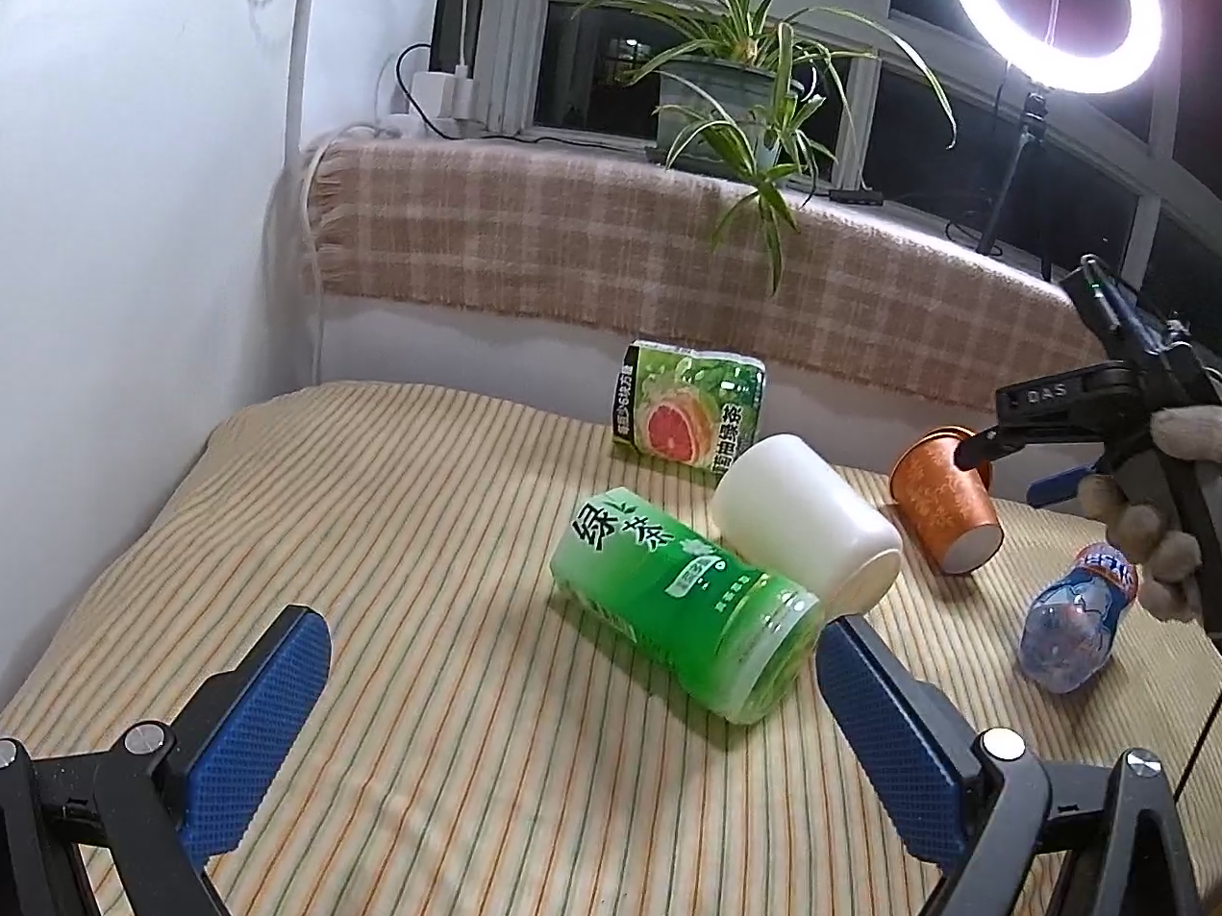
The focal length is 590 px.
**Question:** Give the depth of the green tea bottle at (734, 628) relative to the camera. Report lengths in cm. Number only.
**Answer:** 21.5

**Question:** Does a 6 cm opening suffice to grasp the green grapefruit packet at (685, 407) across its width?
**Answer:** no

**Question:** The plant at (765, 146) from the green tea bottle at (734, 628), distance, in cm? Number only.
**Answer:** 34.5

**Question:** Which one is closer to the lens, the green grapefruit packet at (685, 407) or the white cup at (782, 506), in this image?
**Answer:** white cup

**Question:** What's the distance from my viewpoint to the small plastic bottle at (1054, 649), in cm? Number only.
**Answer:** 24.0

